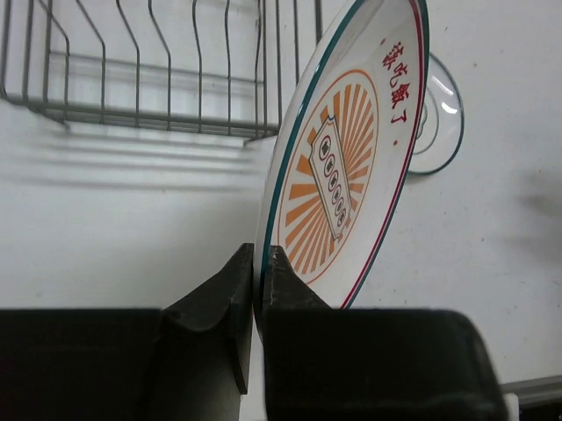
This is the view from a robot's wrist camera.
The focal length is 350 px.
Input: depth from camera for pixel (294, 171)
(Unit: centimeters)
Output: 14.7 centimeters
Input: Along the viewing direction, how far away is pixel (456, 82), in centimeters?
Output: 51.7 centimeters
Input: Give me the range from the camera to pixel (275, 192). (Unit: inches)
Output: 4.6 inches
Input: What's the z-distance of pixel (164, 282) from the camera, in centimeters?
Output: 34.3 centimeters
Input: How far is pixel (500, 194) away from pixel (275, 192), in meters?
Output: 0.536 meters
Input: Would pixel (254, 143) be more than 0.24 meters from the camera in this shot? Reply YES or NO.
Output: YES
